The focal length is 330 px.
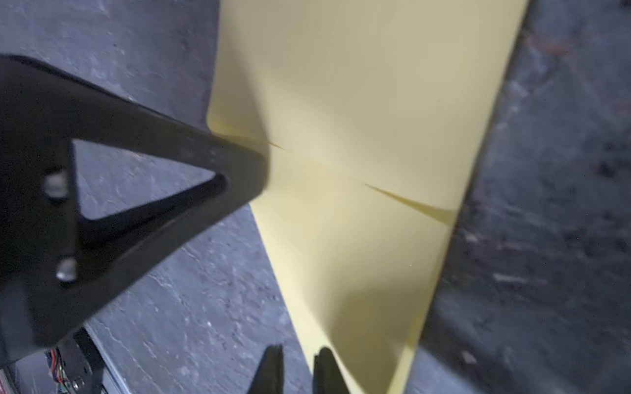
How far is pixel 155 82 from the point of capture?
151 mm

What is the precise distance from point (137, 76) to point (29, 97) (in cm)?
10.7

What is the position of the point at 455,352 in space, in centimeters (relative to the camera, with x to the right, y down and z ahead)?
(4.0, 4.1, 10.0)

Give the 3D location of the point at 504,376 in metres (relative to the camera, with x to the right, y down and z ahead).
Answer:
(0.050, 0.044, 0.094)

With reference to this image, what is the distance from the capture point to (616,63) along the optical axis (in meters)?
0.066

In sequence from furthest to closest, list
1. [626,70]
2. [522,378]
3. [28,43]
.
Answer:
[28,43] → [522,378] → [626,70]

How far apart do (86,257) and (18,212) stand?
0.028 metres

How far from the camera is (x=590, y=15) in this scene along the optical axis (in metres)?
0.066

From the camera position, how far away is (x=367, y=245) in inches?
4.20

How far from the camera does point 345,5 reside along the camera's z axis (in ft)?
0.301

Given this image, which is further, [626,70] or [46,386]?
[46,386]

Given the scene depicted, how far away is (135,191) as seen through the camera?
0.609 ft

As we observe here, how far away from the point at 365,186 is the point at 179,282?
0.126 metres

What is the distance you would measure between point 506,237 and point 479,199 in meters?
0.011

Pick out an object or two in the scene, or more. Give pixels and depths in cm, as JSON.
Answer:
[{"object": "paper", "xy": [382, 56], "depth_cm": 9.0}]

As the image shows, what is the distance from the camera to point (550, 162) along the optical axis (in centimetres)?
7.6

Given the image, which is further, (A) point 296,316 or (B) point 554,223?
(A) point 296,316

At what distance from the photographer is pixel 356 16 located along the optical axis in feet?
0.298
